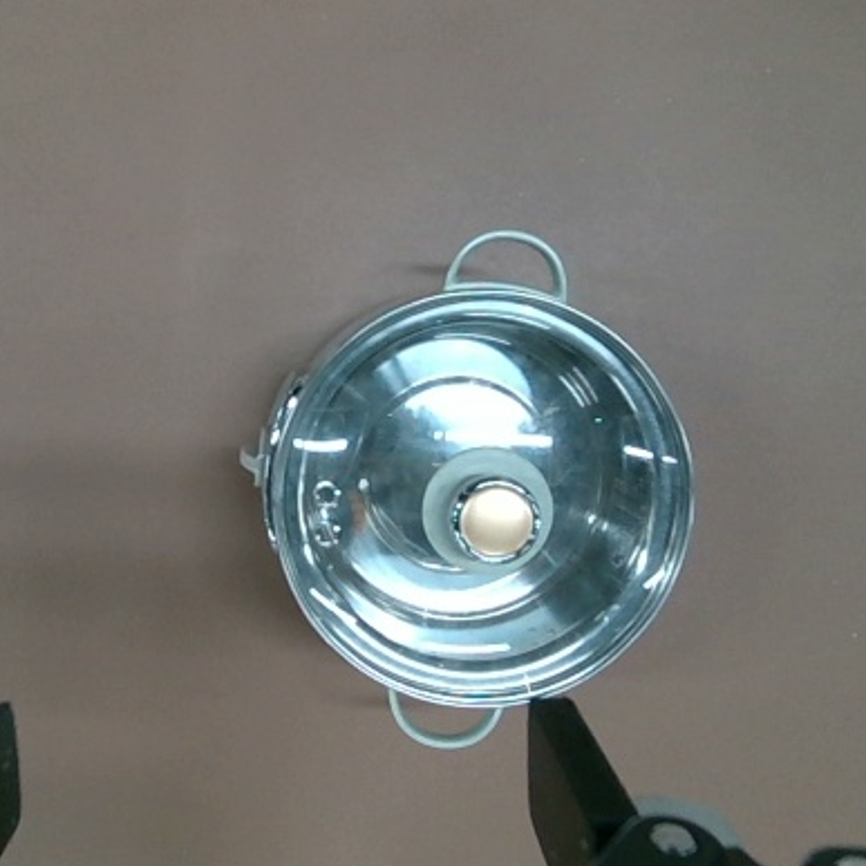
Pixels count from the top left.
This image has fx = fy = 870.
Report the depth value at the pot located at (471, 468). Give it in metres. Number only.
0.458
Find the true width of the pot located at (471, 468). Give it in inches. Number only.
9.4
